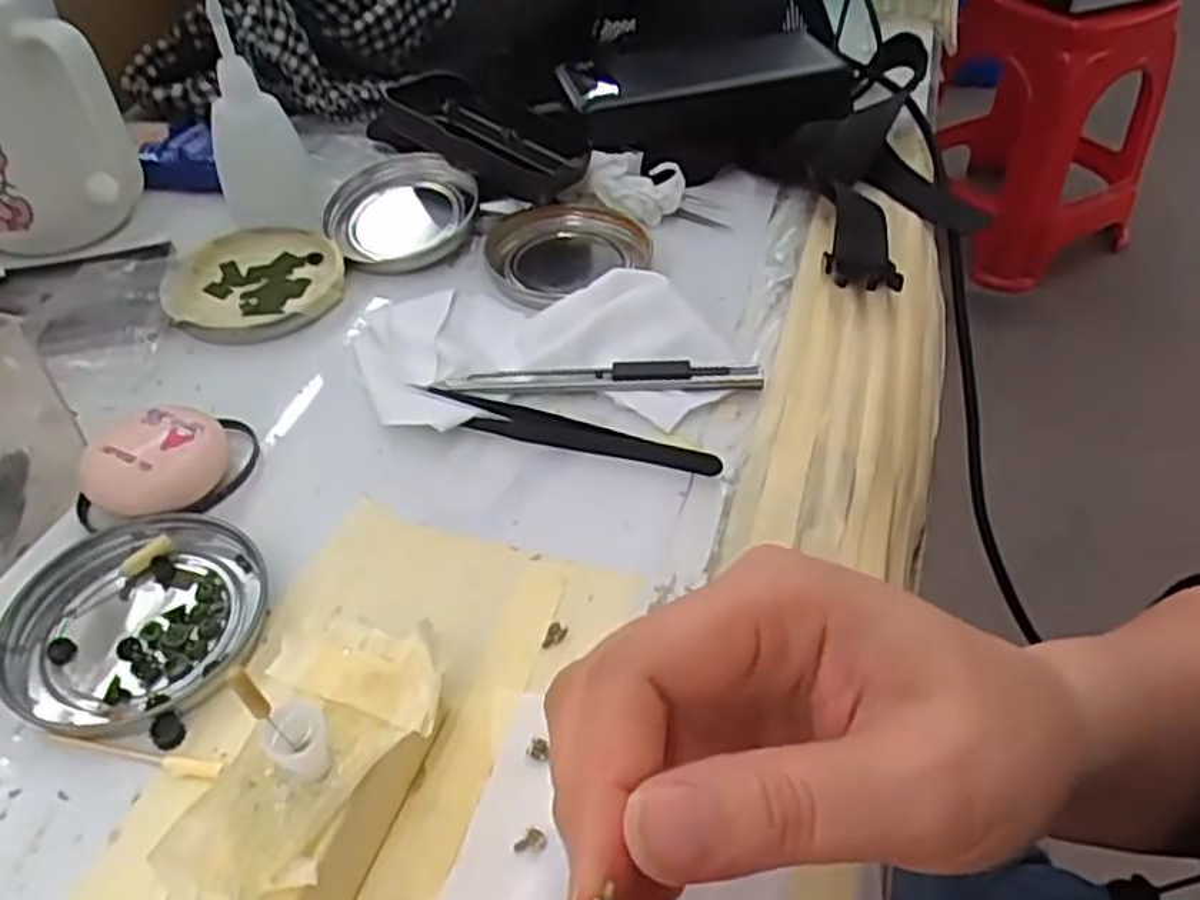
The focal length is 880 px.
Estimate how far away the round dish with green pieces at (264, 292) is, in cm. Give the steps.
Edges: (160, 297), (344, 273)
Real size across the line of sight ≈ 8.7 cm
Size in pixels = √((344 - 160)² + (297 - 273)²) = 186 px
Distance = focal length × real size / size in pixels = 880 × 8.7 / 186 = 41.2 cm
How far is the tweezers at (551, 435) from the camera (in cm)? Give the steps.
Edges: (418, 389), (722, 466)
Real size across the line of sight ≈ 12.0 cm
Size in pixels = √((722 - 418)² + (466 - 389)²) = 314 px
Distance = focal length × real size / size in pixels = 880 × 12.0 / 314 = 33.6 cm
